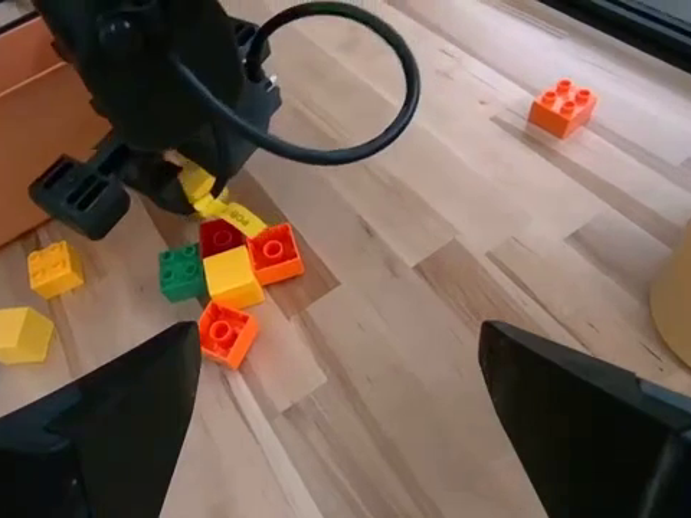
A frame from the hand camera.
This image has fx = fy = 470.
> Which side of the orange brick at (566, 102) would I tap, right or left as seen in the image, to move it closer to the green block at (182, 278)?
right
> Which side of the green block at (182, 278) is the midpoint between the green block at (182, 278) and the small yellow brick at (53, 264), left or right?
left
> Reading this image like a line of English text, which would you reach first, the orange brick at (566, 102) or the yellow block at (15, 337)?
the yellow block
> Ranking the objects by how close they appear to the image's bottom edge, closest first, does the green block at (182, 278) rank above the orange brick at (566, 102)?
yes
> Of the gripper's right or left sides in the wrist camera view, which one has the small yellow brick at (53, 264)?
left
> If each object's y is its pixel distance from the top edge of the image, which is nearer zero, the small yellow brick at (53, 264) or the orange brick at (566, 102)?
the orange brick
